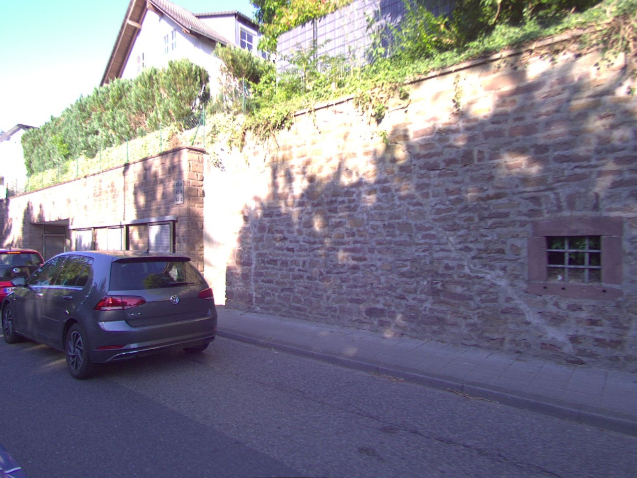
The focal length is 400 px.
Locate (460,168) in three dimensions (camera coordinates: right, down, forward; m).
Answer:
(1.94, -0.95, 5.58)

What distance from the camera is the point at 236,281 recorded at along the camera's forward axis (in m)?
8.67

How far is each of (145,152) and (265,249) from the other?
7509mm

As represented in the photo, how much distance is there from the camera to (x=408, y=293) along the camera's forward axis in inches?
241

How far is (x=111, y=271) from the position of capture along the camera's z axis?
4.40 metres

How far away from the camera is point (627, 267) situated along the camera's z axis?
454 centimetres

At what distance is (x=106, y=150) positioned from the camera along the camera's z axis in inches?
594

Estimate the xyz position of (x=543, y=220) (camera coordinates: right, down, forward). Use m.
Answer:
(2.72, -0.22, 4.98)

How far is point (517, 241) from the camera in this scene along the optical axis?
519cm

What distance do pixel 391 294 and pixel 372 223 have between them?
3.66 feet

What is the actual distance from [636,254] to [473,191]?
1840 mm

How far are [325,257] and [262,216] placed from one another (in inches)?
68.8

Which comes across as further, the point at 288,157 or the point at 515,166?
the point at 288,157

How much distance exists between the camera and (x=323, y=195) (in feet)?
23.0

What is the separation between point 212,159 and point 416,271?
6.72 meters

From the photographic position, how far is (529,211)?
5063 millimetres

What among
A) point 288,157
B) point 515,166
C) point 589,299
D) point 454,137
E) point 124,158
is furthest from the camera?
point 124,158

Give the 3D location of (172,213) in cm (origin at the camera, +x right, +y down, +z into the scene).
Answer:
(-384, -65, 1024)

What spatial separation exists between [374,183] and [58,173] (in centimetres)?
1722

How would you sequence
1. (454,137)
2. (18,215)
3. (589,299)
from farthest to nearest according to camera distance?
(18,215), (454,137), (589,299)

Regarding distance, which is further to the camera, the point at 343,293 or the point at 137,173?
the point at 137,173

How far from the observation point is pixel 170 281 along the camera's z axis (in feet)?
15.1
